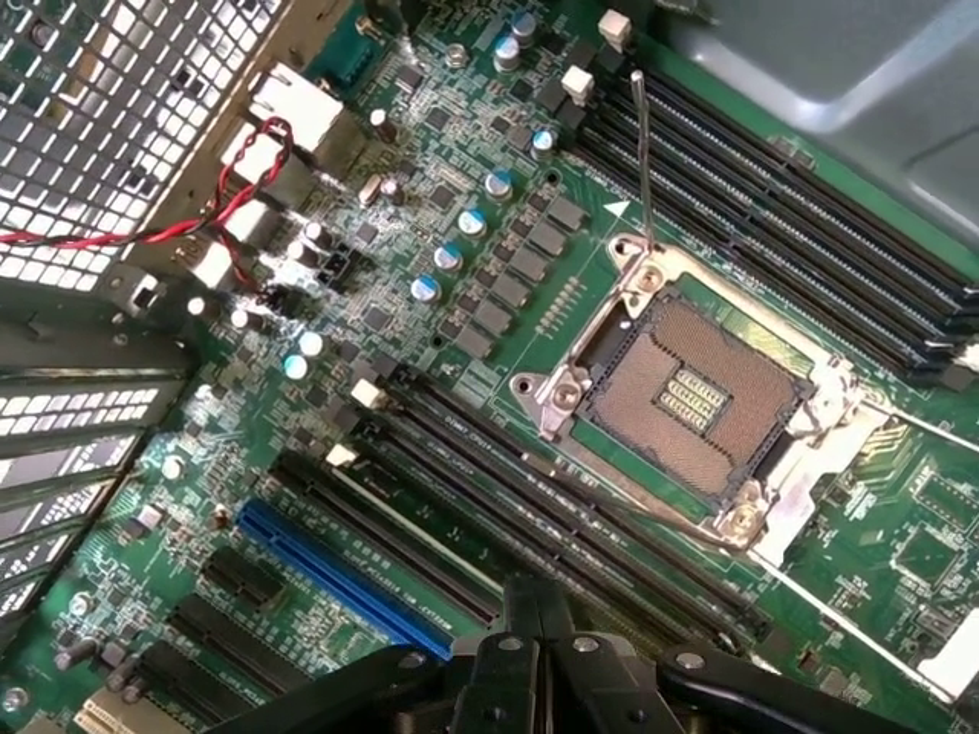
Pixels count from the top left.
I'm about to grab the empty silver CPU socket. How wide is it? No need to be exact. Answer in a sentence.
Answer: The real-world width of the empty silver CPU socket is close to 9 centimeters.
Which is nearer to the camera, would you say: the empty silver CPU socket or the perforated metal panel? Answer in a sentence.
Answer: Of the empty silver CPU socket and the perforated metal panel, nearest the camera position is the perforated metal panel.
Determine the distance from the empty silver CPU socket near (698, 396) to the perforated metal panel near (109, 123). No need to be exact. Answer in a sentence.
Answer: Taking depth into account, the empty silver CPU socket and the perforated metal panel are 18 centimeters apart.
